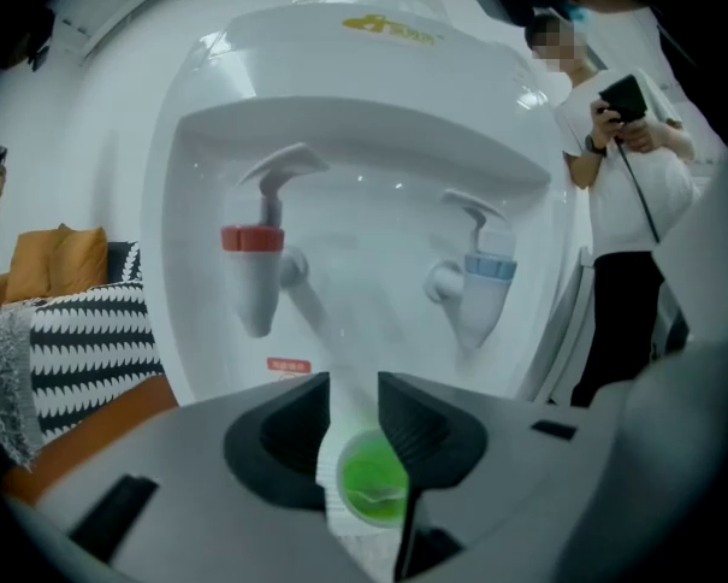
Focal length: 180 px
What depth would a depth sensor at the camera report for the surface at (x=445, y=418)?
5.9 centimetres.

Estimate the distance between the camera and the surface at (x=398, y=401).
8.9 centimetres.

How far are the surface at (x=398, y=401) and the surface at (x=445, y=418) from each other?
3.5 centimetres.

Which sits further from the lens, the surface at (x=437, y=428) or the surface at (x=403, y=410)?
The surface at (x=403, y=410).

Estimate the distance between the camera and the surface at (x=407, y=390).
8.6 centimetres.

